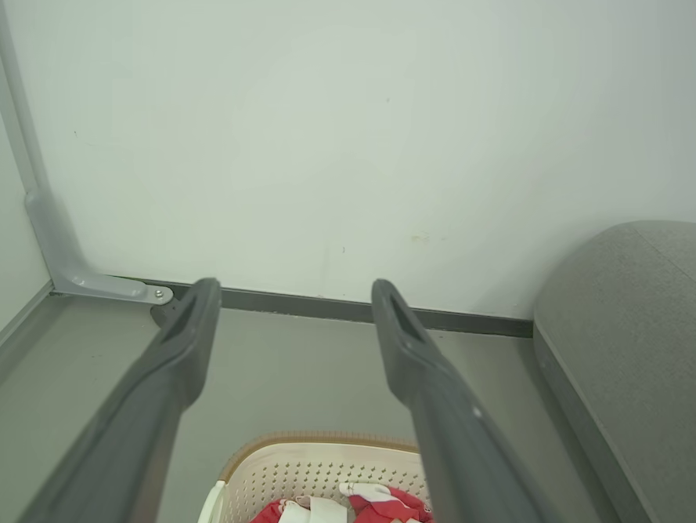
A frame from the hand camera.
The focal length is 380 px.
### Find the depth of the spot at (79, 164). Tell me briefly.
Maybe 536 mm.

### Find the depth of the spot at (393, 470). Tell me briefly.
Maybe 446 mm.

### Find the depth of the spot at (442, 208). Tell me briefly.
Maybe 644 mm.

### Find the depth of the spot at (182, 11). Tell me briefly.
Maybe 449 mm.

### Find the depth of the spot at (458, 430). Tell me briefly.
Maybe 68 mm.

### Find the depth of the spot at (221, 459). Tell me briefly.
Maybe 490 mm.

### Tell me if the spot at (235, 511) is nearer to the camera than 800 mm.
Yes

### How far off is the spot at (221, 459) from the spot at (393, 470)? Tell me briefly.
~233 mm

